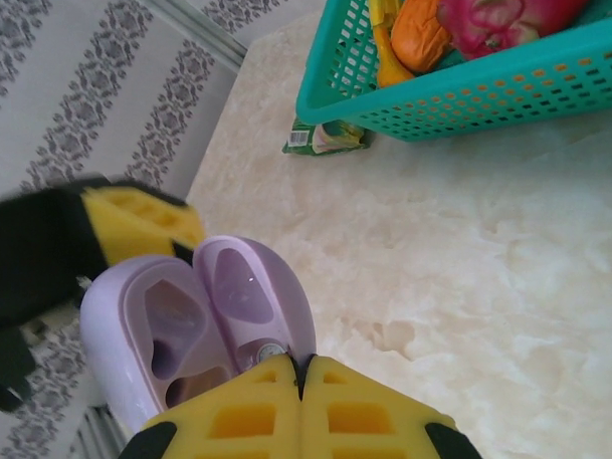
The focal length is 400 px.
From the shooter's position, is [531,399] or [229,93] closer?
[531,399]

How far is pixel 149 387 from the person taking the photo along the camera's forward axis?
0.092m

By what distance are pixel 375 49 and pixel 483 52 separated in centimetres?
12.0

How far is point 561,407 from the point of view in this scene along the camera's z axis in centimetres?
21.7

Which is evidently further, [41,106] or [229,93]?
[229,93]

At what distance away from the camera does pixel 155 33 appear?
71.3 centimetres

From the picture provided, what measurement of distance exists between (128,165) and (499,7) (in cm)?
64.2

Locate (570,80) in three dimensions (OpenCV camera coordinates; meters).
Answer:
(0.147, -0.083, 0.220)

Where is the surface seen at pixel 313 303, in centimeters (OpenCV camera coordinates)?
(0.7, 7.3, 38.7)

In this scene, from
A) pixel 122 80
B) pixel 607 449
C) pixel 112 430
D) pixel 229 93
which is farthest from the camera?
pixel 229 93

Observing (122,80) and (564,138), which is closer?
(564,138)

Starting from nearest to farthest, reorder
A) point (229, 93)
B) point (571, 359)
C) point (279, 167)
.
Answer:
point (571, 359)
point (279, 167)
point (229, 93)

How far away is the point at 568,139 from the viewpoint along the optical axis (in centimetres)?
26.6

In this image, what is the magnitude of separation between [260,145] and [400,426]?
554mm

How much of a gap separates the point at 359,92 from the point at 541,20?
14.8 cm

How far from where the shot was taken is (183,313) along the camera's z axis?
10.4 cm

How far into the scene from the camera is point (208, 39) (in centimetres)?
75.8

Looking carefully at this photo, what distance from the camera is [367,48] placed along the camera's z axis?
1.202 ft

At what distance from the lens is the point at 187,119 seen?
767mm

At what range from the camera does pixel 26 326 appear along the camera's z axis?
149 mm

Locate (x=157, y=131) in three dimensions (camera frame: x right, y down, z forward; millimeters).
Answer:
(-279, -184, 734)

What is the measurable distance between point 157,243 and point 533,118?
0.870 feet

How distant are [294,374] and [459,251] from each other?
0.800 feet
